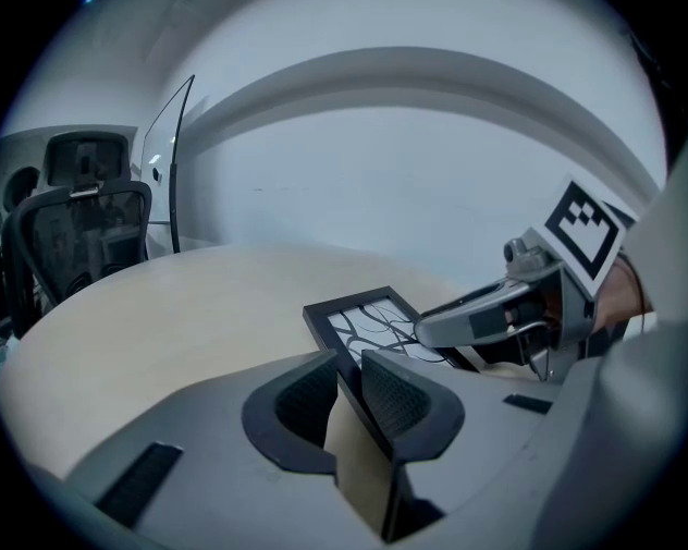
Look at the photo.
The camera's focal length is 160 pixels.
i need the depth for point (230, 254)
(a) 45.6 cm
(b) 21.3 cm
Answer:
(a) 45.6 cm
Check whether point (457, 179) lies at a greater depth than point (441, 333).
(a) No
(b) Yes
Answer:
(b) Yes
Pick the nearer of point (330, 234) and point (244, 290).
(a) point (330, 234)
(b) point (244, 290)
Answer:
(b) point (244, 290)
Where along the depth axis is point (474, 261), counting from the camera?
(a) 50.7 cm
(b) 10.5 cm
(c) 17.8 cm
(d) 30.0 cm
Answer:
(a) 50.7 cm
